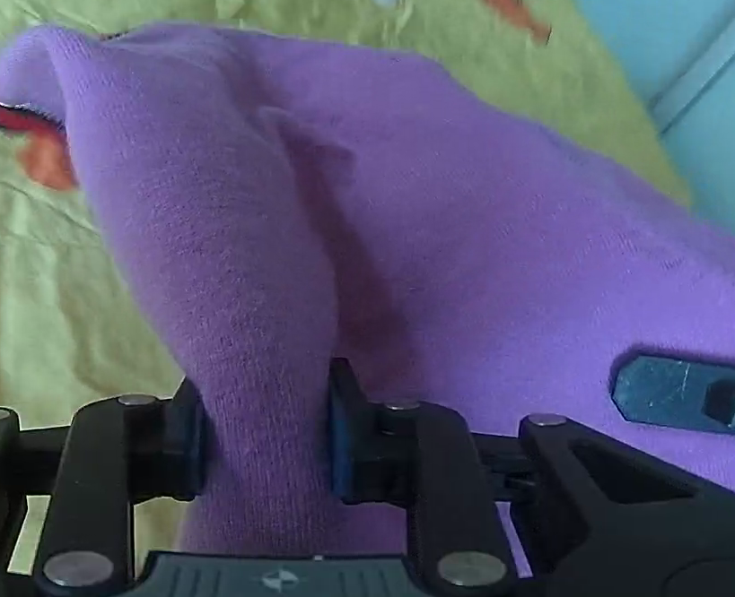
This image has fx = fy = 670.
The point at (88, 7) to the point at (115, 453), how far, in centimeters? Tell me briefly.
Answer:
The point at (115, 453) lies at a distance from the point at (88, 7) of about 34.3cm.
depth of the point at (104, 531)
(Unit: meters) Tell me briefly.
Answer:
The point at (104, 531) is at a depth of 0.066m.
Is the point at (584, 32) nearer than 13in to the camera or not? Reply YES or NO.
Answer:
NO
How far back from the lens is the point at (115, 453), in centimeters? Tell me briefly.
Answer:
The point at (115, 453) lies at roughly 8.2cm from the camera.
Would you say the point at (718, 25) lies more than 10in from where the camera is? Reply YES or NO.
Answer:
YES
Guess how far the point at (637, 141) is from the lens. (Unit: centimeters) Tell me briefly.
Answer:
The range from the camera to the point at (637, 141) is 54.0cm.
